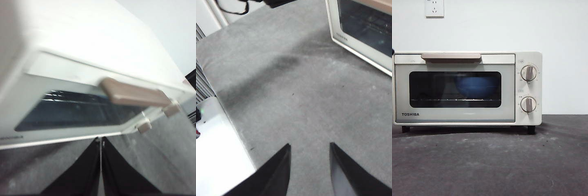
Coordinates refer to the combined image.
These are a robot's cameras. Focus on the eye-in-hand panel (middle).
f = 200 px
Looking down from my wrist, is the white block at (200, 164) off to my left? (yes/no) yes
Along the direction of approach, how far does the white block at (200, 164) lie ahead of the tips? ~239 mm
